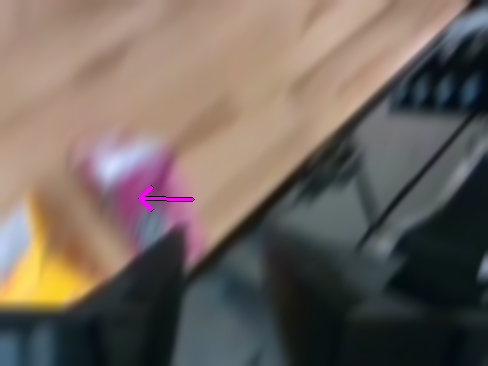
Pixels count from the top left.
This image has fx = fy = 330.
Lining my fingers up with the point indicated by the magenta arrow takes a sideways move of 4.1 cm to the left.
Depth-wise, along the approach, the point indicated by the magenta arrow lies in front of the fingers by 6.8 cm.
